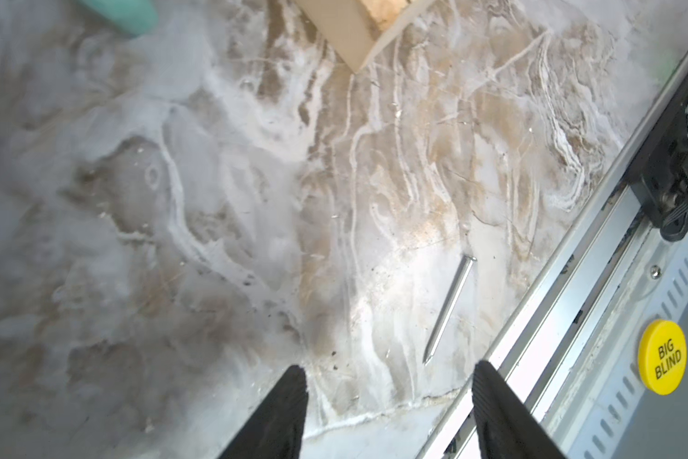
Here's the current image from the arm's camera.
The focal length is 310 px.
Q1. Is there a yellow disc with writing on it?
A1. Yes, at the right

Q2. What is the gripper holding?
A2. Nothing

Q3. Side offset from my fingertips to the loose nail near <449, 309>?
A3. Right: 3.3 centimetres.

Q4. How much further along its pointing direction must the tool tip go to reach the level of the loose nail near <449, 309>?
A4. 6.4 centimetres.

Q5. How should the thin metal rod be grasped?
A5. Pinch gently across its middle

